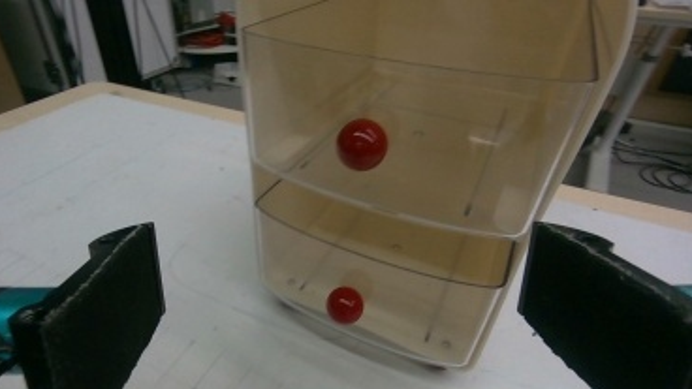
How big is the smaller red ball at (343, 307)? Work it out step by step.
Physical size ~ 1.6 cm
Edges: (340, 323), (349, 288)
Size in the image = sqrt((349 - 340)**2 + (323 - 288)**2) = 36 px
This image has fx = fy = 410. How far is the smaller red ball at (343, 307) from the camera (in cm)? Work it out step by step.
Depth = focal length * physical size / size in the image = 410 * 1.6 / 36 = 18.2 cm
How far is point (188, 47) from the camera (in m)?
2.504
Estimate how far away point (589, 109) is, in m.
0.119
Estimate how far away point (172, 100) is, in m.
0.557
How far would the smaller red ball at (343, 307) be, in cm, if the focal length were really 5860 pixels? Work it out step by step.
Depth = focal length * physical size / size in the image = 5860 * 1.6 / 36 = 260.4 cm
